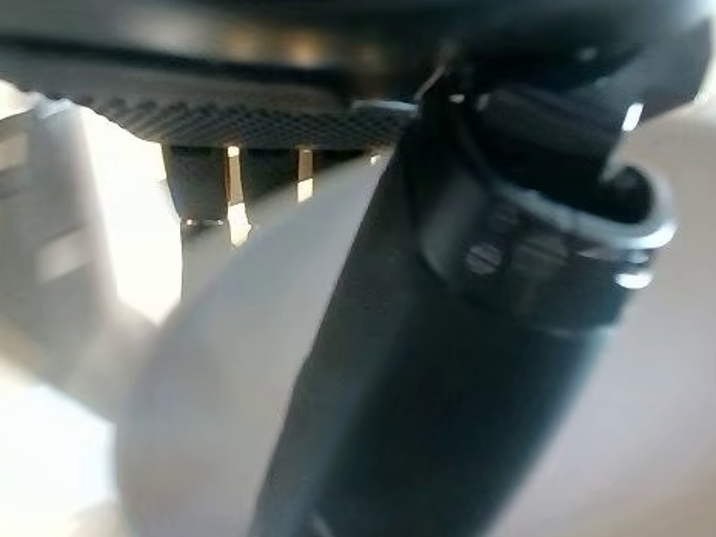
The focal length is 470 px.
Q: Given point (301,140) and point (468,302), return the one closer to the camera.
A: Point (468,302)
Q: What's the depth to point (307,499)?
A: Approximately 7.0 cm
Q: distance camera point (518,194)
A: Approximately 5.2 cm
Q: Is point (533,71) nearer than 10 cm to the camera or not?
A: Yes
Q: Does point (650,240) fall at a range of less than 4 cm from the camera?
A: No
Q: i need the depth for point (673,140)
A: Approximately 12.2 cm
